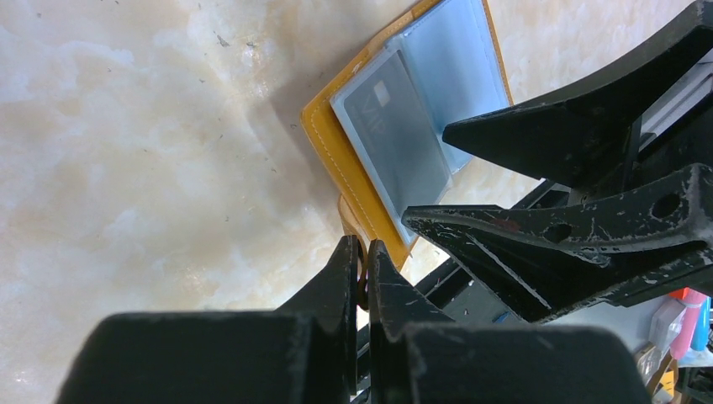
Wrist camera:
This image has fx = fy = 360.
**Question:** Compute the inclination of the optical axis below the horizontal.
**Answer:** 53 degrees

